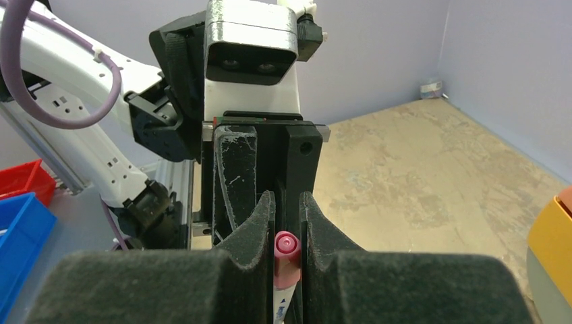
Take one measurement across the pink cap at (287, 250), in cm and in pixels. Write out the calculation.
True size ≈ 2.3 cm
Endpoints: (287, 231), (287, 287)
Size in the image = 287 - 231 = 56 px
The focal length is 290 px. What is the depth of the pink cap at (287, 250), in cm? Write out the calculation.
Depth = focal length · true size / size in the image = 290 · 2.3 / 56 = 11.9 cm
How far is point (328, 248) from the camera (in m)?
0.078
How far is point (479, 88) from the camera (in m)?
0.698
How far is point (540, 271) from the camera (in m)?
0.344
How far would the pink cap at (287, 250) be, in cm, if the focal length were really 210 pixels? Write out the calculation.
Depth = focal length · true size / size in the image = 210 · 2.3 / 56 = 8.6 cm
